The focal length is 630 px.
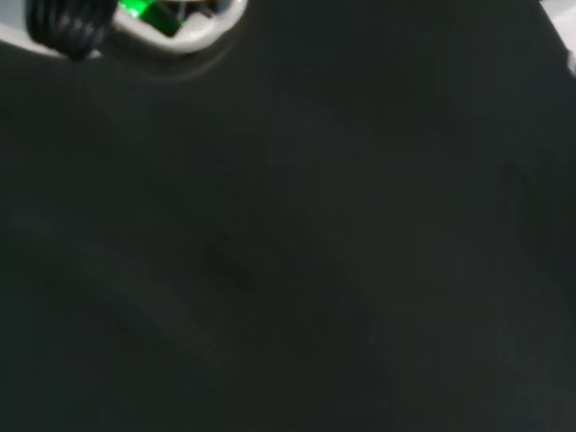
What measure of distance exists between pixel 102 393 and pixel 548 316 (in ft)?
1.691

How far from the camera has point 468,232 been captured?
593 millimetres

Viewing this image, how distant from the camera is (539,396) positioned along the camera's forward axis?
0.611 meters

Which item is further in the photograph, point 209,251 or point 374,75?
point 374,75

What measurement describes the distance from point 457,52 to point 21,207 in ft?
1.661

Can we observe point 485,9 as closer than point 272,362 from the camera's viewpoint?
No

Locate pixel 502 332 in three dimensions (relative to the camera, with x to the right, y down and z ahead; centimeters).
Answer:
(20.0, 10.9, 59.0)

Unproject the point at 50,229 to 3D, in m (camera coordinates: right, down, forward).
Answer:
(-0.113, 0.007, 0.305)

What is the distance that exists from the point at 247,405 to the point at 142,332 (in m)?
0.080

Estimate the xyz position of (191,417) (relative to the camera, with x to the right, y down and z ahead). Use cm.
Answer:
(-5.0, 10.6, 33.5)

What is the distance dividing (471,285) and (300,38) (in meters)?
0.270

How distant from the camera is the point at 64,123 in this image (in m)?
0.324

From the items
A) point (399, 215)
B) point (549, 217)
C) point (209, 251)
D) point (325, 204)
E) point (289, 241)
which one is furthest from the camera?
point (549, 217)

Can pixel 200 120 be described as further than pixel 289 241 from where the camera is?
No

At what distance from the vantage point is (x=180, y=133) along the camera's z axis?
1.230 ft

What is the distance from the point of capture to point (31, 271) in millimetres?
294

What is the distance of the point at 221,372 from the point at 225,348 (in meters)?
0.013

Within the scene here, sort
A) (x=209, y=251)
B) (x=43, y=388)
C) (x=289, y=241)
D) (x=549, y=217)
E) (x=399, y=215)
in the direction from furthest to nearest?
(x=549, y=217) > (x=399, y=215) > (x=289, y=241) > (x=209, y=251) > (x=43, y=388)

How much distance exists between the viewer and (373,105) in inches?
20.84

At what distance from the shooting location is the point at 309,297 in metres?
0.420

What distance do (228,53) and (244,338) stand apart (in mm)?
187

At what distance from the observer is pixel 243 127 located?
41.3 cm

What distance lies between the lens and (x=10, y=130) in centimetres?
30.3
